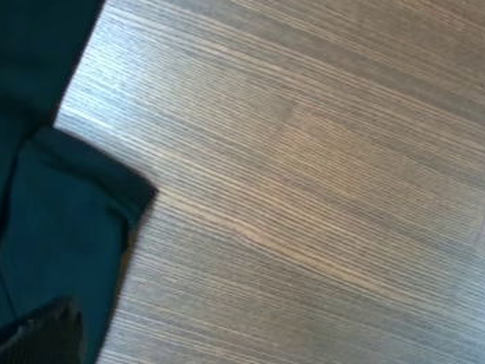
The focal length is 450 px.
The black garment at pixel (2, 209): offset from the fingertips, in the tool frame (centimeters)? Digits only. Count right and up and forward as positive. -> (-17.9, -7.0, 15.3)
